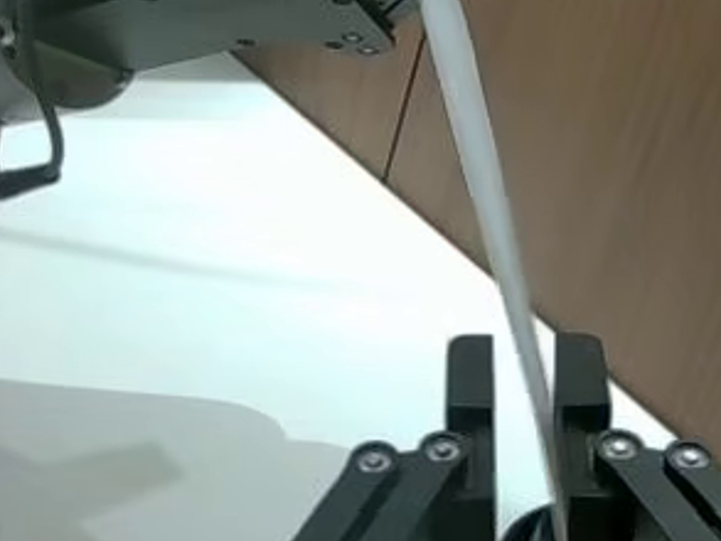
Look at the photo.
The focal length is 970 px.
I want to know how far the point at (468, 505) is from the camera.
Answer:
~15 cm
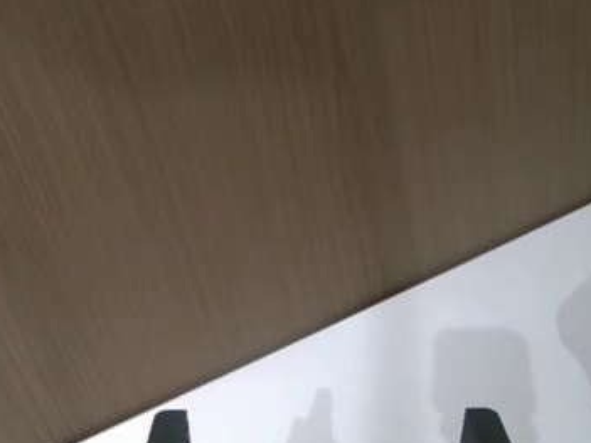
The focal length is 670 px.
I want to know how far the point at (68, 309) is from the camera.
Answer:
~36 cm
